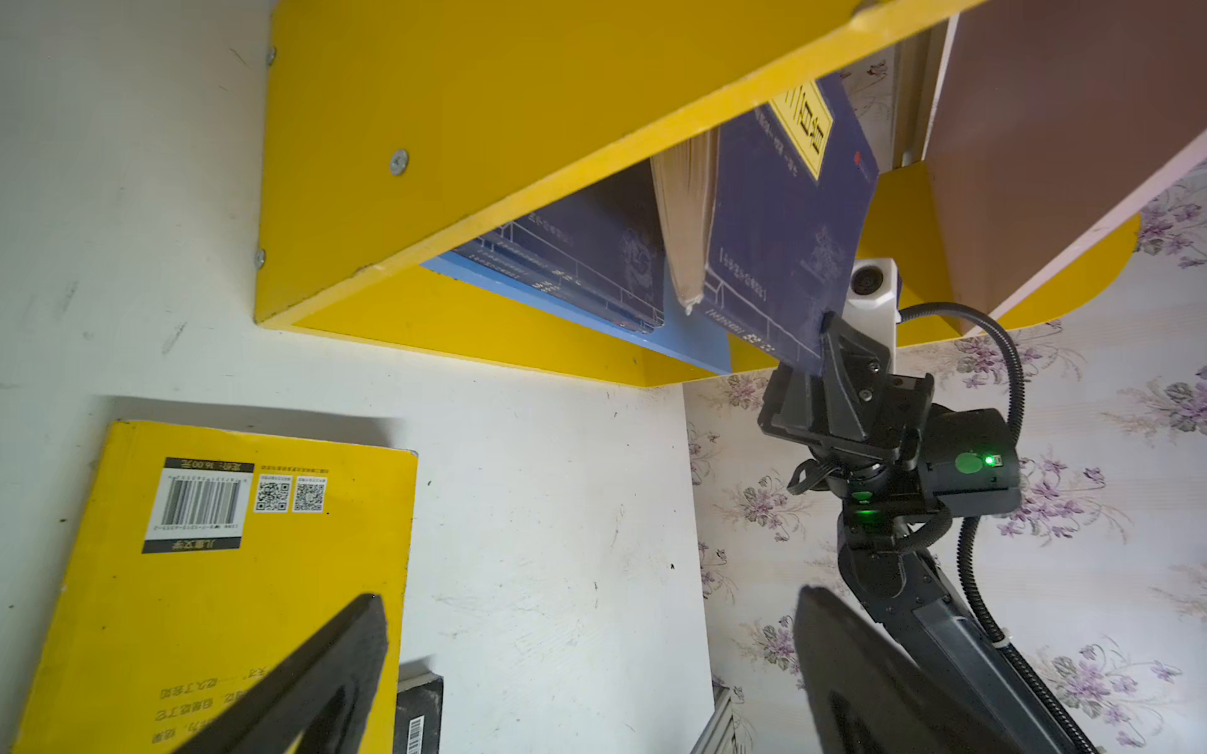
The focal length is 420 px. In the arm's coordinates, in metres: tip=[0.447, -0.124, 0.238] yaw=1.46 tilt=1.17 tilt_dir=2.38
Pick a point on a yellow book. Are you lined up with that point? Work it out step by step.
Yellow book: pixel (215, 588)
Going straight down, the gripper lands at: (227, 577)
Error right in the image ~ -0.005 m
Error up in the image ~ -0.005 m
Image right, in the arm's axes = (cos(yaw), sin(yaw)) = (cos(1.46), sin(1.46)) = (0.111, 0.994)
Image up, in the arm's axes = (-sin(yaw), cos(yaw)) = (-0.994, 0.111)
Move = error right * image right + error up * image up = -0.005 * (0.111, 0.994) + (-0.005) * (-0.994, 0.111) = (0.004, -0.006) m
Goal = tip + move = (0.447, -0.124) + (0.004, -0.006) = (0.451, -0.130) m
Distance to move = sqrt(0.004**2 + (-0.006)**2) = 0.007 m
Lined up (within 0.02 m)? 0.007 < 0.02, so yes
